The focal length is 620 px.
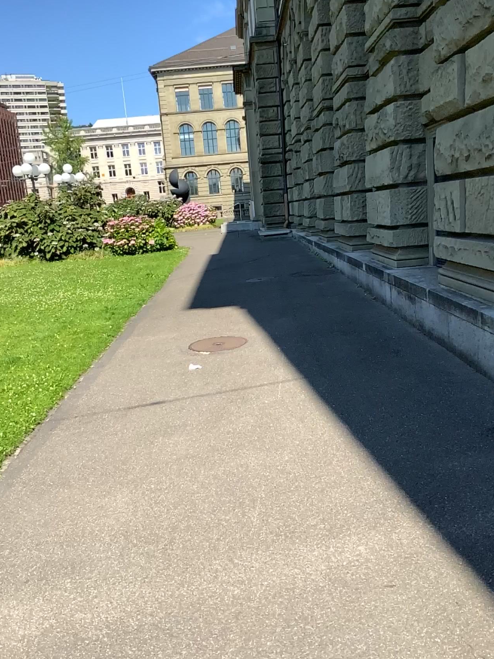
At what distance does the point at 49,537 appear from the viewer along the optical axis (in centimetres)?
314

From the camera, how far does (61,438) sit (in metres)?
4.50

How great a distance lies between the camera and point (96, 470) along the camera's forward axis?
3.92 m

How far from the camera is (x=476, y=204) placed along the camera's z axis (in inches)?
193

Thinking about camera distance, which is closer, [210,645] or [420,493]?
[210,645]

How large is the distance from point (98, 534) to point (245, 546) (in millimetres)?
768

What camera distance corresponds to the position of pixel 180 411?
4838 mm

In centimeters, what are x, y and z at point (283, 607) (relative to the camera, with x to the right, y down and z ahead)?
(14, 108, 242)

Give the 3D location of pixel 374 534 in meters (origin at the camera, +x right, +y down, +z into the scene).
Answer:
(0.58, 0.94, 2.86)

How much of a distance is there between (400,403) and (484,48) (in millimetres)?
2745

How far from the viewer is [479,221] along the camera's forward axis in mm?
4879

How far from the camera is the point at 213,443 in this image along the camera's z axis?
416 centimetres

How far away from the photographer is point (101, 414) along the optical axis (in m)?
4.96

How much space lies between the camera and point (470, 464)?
3.39m

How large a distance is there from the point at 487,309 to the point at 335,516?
2548 millimetres

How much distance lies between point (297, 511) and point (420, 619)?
989 mm

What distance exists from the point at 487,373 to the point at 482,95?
2.11m

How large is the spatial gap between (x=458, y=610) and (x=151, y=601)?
3.92 feet

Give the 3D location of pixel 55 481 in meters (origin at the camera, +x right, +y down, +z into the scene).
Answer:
(-1.16, 0.92, 3.78)
